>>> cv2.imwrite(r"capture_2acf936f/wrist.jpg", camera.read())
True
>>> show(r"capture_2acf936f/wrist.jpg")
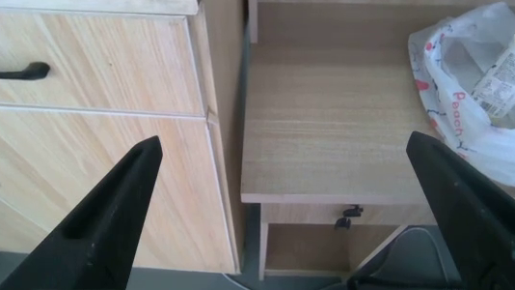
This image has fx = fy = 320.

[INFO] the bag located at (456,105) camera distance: 441 mm.
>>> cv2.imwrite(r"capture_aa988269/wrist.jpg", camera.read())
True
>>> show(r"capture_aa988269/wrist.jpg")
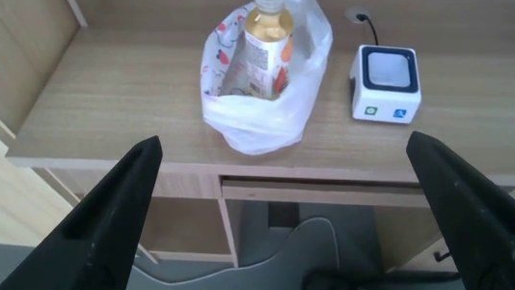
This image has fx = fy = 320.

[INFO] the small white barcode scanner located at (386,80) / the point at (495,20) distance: 390 mm.
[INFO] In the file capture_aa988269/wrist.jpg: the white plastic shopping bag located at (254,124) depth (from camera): 432 mm.
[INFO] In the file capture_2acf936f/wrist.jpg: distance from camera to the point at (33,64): 317 mm.
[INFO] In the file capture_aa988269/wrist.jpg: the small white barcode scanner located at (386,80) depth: 491 mm.
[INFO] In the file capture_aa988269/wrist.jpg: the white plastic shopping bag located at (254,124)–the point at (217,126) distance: 54 mm.
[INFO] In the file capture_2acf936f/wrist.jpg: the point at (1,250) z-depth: 965 mm.
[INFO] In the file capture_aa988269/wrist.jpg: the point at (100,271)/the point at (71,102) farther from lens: The point at (71,102).
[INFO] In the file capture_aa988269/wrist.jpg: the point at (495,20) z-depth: 685 mm.
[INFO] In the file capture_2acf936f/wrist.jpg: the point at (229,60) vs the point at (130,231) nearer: The point at (130,231).
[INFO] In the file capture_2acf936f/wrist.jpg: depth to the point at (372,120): 516 mm.
